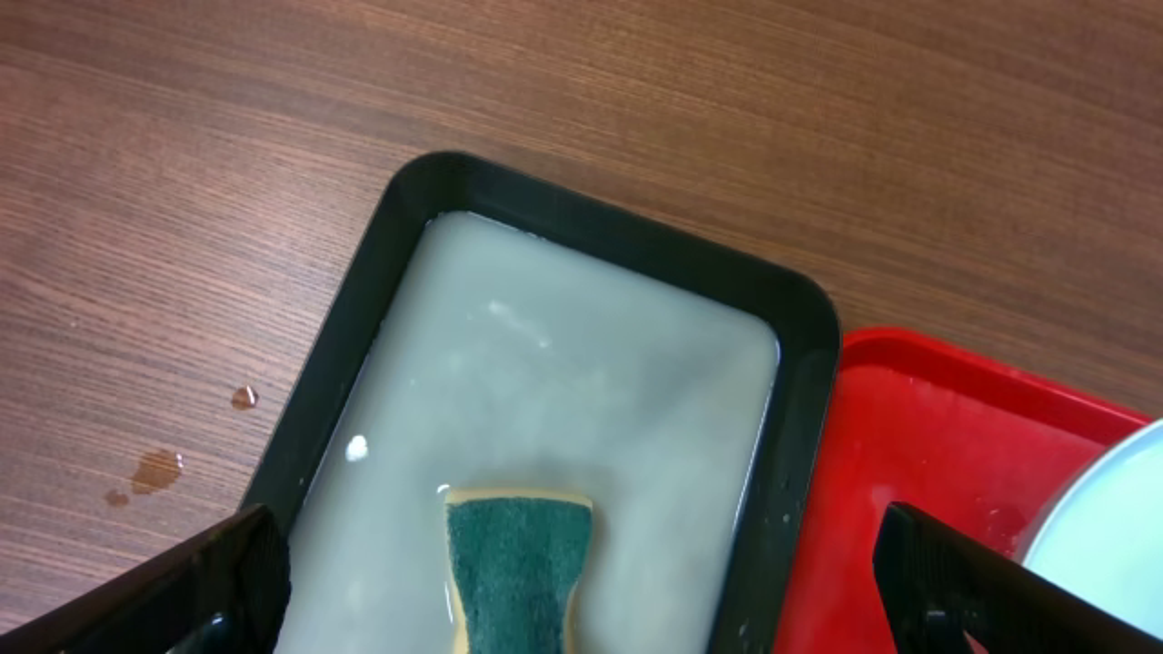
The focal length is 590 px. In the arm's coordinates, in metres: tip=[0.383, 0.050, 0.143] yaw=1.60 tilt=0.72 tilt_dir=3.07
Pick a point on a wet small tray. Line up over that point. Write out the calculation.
Wet small tray: at (958, 436)
Going straight down, the gripper lands at: (549, 509)
Offset right in the picture ≈ 0.186 m
Offset up in the picture ≈ 0.032 m
Picture right, in the arm's axes = (cos(yaw), sin(yaw)) = (cos(1.60), sin(1.60)) = (-0.029, 1.000)
Picture up, in the arm's axes = (-sin(yaw), cos(yaw)) = (-1.000, -0.029)
Move = offset right × picture right + offset up × picture up = 0.186 × (-0.029, 1.000) + 0.032 × (-1.000, -0.029) = (-0.037, 0.185) m
Goal = tip + move = (0.383, 0.050) + (-0.037, 0.185) = (0.346, 0.235) m
Length of the move = √((-0.037)² + 0.185²) = 0.189 m
Already lined up (within 0.02 m)? 0.189 ≥ 0.02, so no
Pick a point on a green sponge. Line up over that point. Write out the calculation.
Green sponge: at (518, 529)
Going straight down, the gripper lands at: (549, 509)
Offset right in the picture ≈ -0.011 m
Offset up in the picture ≈ -0.007 m
Picture right, in the arm's axes = (cos(yaw), sin(yaw)) = (cos(1.60), sin(1.60)) = (-0.029, 1.000)
Picture up, in the arm's axes = (-sin(yaw), cos(yaw)) = (-1.000, -0.029)
Move = offset right × picture right + offset up × picture up = -0.011 × (-0.029, 1.000) + (-0.007) × (-1.000, -0.029) = (0.007, -0.011) m
Goal = tip + move = (0.383, 0.050) + (0.007, -0.011) = (0.390, 0.039) m
Length of the move = √(0.007² + (-0.011)²) = 0.013 m
Already lined up (within 0.02 m)? 0.013 < 0.02, so yes
